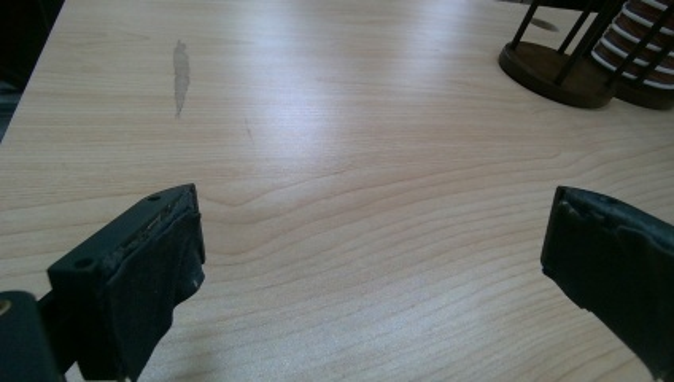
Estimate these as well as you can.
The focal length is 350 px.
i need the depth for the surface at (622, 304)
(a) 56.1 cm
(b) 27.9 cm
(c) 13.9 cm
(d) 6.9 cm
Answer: (d)
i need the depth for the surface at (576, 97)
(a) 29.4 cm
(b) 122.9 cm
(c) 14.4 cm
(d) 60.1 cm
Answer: (a)
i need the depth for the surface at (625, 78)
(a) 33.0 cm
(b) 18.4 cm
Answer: (a)
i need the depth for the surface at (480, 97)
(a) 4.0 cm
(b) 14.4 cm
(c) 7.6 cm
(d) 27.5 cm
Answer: (d)
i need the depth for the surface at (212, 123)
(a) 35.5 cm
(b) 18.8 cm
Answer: (b)
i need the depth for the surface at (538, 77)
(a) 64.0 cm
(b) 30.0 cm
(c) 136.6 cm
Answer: (b)
